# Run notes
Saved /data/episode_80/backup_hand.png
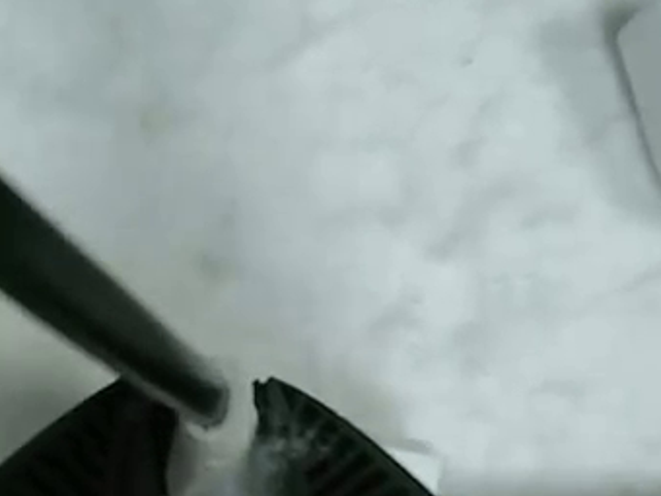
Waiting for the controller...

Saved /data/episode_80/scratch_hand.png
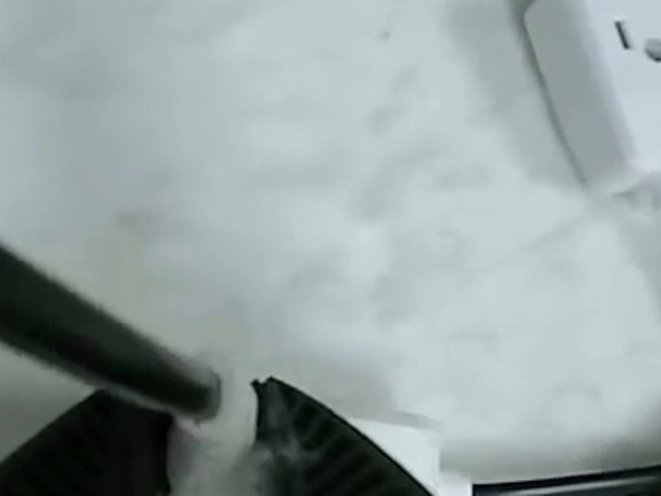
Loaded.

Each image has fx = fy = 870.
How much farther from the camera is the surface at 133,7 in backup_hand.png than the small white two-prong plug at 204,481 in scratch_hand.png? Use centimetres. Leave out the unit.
5.7
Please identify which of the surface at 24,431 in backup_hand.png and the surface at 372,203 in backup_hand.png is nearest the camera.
surface at 24,431 in backup_hand.png
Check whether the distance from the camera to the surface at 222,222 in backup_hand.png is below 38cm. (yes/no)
yes
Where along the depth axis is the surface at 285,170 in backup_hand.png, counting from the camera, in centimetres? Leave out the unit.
17.5
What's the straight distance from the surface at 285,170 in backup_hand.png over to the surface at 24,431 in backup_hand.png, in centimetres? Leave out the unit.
7.0
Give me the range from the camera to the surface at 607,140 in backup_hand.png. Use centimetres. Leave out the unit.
19.0
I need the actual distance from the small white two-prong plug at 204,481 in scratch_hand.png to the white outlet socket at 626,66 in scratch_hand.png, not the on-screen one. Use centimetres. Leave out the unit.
12.4
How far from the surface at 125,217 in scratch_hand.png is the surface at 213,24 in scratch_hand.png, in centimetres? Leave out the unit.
4.6
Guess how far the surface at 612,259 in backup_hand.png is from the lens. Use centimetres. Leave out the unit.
18.2
